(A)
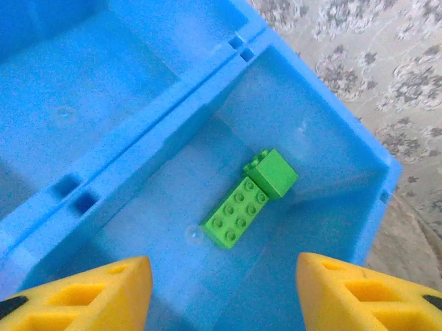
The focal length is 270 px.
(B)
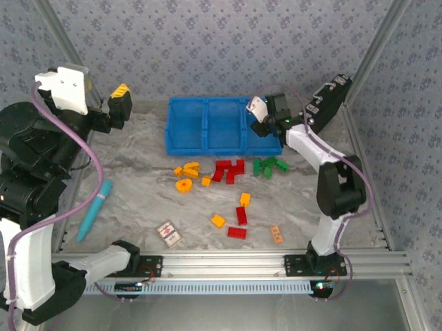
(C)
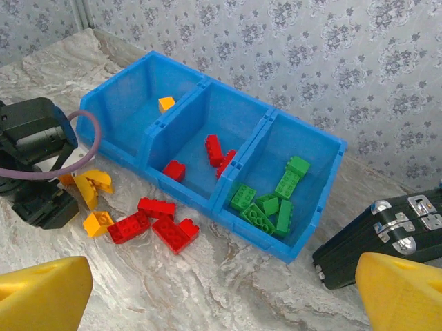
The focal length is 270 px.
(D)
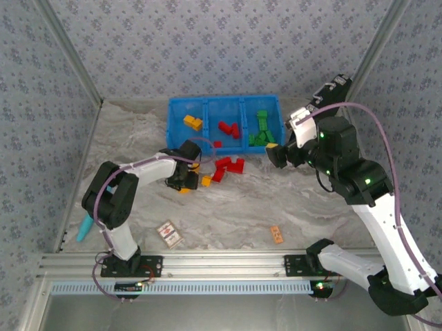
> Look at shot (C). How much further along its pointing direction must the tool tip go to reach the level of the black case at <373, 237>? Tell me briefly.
181mm in the pointing direction.
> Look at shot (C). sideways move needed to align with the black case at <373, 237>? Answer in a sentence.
I'd say 180mm right.
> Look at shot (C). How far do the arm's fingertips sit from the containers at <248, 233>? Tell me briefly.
About 351mm from the containers at <248, 233>.
